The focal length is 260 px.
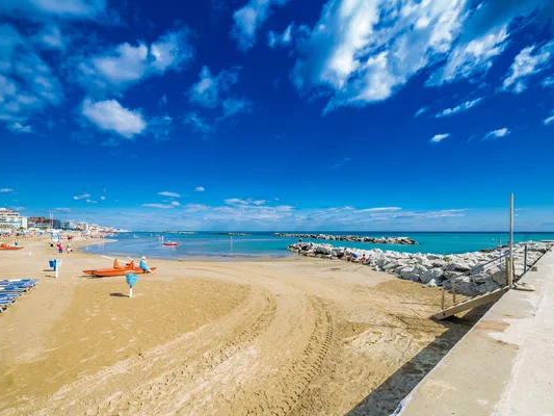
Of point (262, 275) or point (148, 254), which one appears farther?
point (148, 254)

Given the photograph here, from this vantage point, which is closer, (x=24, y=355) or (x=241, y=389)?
(x=241, y=389)

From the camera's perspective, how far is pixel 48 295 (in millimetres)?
11649

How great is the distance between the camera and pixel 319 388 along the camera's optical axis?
5246 mm

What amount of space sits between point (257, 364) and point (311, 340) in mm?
2014

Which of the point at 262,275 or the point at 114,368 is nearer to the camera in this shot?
the point at 114,368

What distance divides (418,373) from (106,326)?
29.5 ft

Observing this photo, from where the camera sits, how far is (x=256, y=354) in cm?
664

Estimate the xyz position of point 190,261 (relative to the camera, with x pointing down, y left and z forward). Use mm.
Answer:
(5804, 9086, 27419)

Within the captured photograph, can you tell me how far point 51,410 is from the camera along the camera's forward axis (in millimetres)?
4706

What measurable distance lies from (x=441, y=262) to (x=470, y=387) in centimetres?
1744

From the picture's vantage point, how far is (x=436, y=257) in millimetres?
22503

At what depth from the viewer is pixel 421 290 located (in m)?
13.5

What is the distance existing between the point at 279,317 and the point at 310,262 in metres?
18.4

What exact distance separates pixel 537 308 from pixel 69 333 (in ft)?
40.2

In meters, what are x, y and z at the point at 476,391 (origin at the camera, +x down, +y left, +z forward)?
(2.01, -2.17, 2.74)

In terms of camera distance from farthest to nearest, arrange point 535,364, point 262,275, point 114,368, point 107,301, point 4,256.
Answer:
point 4,256
point 262,275
point 107,301
point 114,368
point 535,364

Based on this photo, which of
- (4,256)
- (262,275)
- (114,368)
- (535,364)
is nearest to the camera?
(535,364)

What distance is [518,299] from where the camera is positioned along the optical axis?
6374mm

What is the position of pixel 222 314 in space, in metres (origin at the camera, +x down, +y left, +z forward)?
(4.05, 2.02, 9.71)

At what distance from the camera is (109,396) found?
197 inches

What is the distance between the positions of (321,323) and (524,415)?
22.2ft

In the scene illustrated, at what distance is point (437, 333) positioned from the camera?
7.76 m
